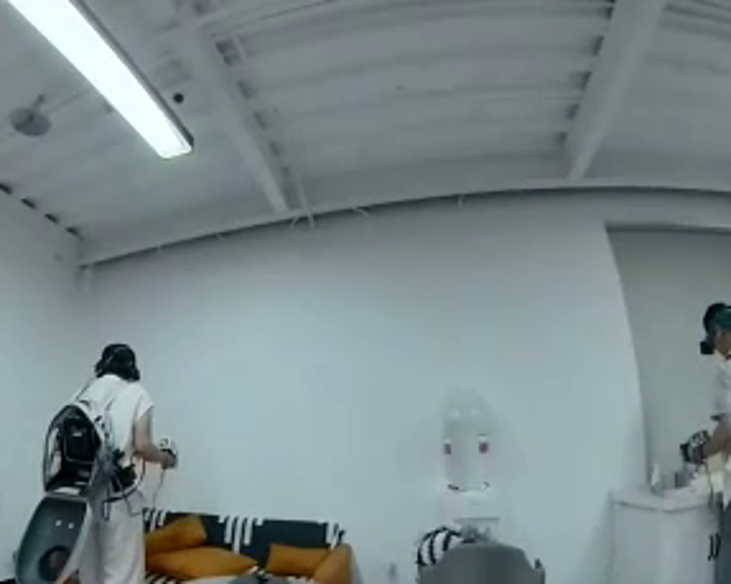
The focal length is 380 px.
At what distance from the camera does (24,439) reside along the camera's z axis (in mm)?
1915

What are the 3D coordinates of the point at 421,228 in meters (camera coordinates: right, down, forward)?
(0.376, -0.427, 2.708)

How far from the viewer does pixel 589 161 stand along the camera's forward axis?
235.7 cm

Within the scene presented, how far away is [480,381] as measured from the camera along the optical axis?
7.496ft

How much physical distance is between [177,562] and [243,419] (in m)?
1.012

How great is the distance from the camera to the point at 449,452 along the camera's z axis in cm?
196.3

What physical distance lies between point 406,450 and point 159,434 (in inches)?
67.48

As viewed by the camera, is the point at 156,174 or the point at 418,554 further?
the point at 156,174

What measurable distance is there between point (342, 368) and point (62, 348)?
2.319 meters

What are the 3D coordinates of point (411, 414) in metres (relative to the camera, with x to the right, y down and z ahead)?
(0.291, 0.710, 2.243)

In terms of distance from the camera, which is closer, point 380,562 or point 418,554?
point 418,554

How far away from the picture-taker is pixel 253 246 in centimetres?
279.7

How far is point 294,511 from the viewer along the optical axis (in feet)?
6.737

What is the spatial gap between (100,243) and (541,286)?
3381 mm

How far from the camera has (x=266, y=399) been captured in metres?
2.350

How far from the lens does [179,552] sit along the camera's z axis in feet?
5.293

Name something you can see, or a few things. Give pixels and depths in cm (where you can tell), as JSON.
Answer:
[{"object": "backpack", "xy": [110, 475]}, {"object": "sofa", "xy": [245, 562], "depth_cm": 164.8}]

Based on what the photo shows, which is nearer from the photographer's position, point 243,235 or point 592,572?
point 592,572
